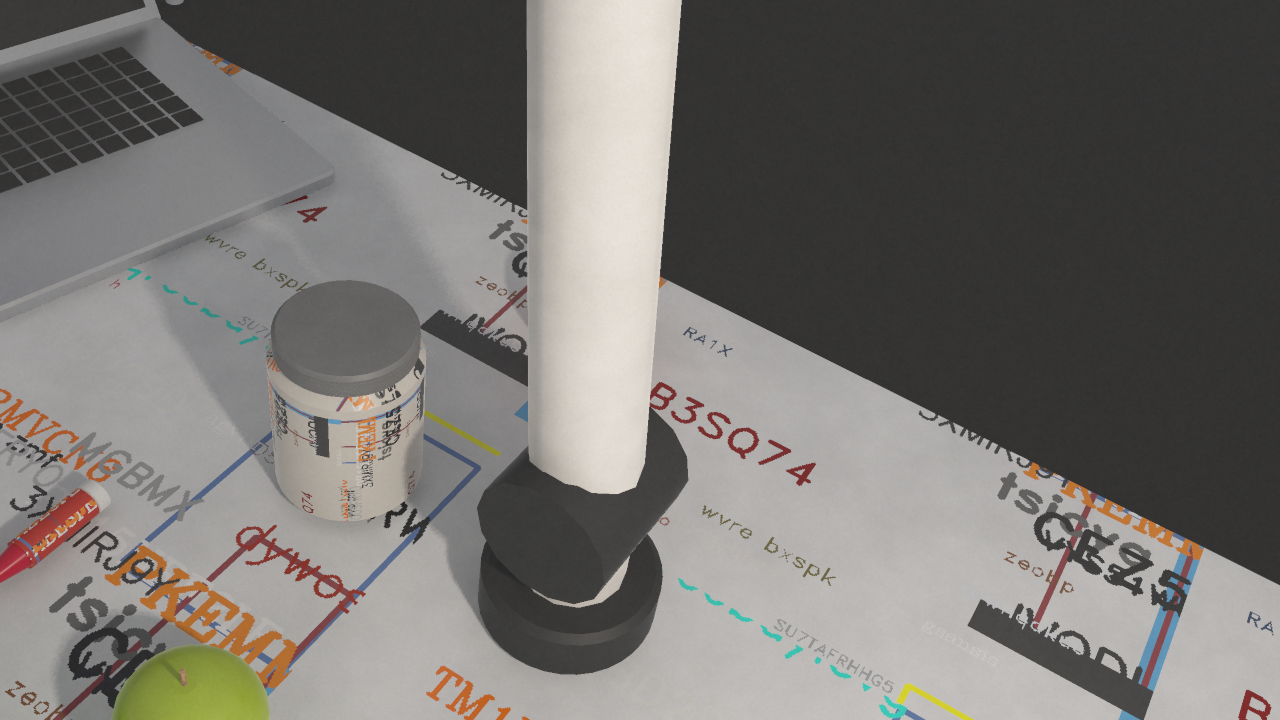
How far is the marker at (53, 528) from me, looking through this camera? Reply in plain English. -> Somewhere near 68.5 centimeters.
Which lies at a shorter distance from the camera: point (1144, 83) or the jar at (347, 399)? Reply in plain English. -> The jar at (347, 399), I think.
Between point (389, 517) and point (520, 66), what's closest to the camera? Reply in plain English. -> It looks like point (389, 517) is nearer.
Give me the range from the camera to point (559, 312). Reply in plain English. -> Around 54.5 centimeters.
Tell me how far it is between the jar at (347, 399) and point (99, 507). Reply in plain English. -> Roughly 15.8 centimeters.
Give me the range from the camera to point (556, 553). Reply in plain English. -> Roughly 62.3 centimeters.
